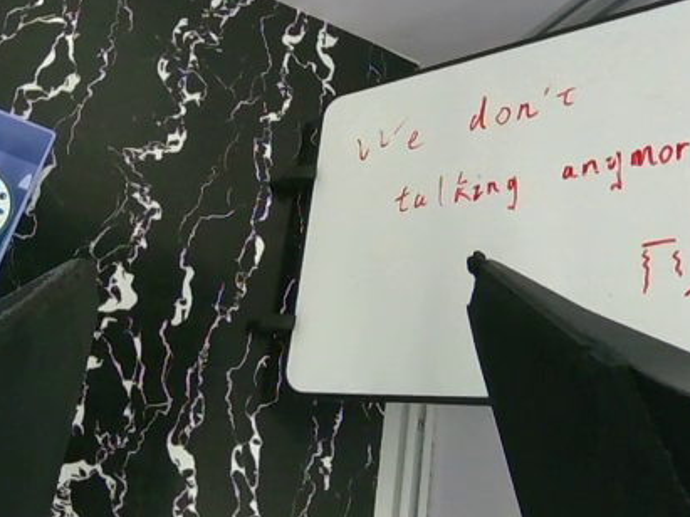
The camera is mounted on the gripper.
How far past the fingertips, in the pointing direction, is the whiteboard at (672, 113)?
Close to 24.5 cm.

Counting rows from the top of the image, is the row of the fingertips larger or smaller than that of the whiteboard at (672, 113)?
The row number is larger for the fingertips.

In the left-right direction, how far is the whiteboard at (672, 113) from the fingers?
Roughly 26.8 cm right for the whiteboard at (672, 113).

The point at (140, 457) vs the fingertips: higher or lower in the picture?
The point at (140, 457) is lower in the picture.

